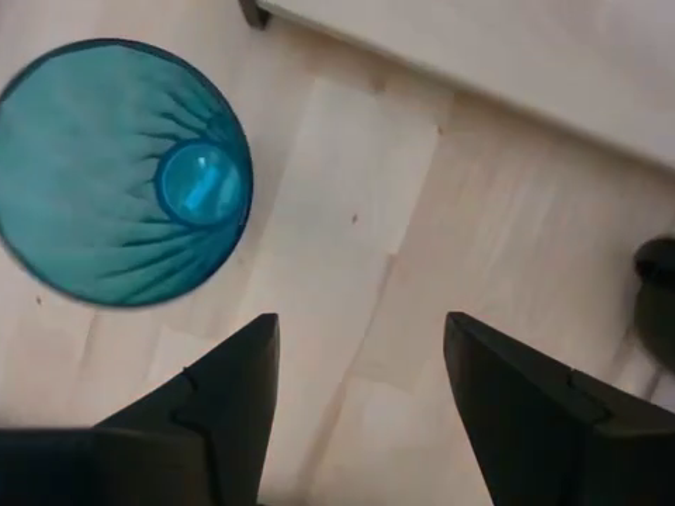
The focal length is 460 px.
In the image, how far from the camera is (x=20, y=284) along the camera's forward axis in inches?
11.72

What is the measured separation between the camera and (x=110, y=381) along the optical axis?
1.026 ft

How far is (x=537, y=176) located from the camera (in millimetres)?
326

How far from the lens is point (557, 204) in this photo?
1.082 feet

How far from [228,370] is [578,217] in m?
0.33

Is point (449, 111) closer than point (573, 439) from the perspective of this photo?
No

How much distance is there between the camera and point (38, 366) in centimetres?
30.6

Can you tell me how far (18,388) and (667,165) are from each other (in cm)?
45.3

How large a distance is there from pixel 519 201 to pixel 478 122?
6.3 centimetres

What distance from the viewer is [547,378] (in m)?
0.07

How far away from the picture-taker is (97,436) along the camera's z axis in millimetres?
35

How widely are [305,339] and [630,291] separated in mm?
244

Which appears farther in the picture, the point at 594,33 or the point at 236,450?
the point at 594,33

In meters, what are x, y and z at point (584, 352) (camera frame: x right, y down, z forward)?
(0.186, 0.075, 0.347)

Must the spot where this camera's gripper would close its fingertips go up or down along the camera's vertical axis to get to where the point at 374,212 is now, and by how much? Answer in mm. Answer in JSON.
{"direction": "up", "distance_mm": 48}

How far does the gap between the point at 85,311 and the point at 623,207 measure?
389 mm

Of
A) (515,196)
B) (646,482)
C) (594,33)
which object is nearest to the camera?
(646,482)

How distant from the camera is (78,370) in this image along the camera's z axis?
12.17 inches

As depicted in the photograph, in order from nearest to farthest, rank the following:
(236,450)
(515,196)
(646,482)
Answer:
(646,482)
(236,450)
(515,196)

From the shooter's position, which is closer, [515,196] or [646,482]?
[646,482]

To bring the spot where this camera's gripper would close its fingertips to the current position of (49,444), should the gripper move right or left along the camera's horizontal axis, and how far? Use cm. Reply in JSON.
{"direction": "left", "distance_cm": 2.9}

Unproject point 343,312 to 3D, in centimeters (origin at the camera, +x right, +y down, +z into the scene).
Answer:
(0.4, 4.2, 32.4)

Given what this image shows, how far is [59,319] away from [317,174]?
202mm

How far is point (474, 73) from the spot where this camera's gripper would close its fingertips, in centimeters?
21.5

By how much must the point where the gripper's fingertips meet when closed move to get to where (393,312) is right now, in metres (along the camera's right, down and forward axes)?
(0.033, 0.023, 0.218)

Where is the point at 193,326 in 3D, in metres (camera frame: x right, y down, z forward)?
(-0.101, 0.052, 0.314)

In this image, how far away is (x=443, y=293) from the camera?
330 millimetres
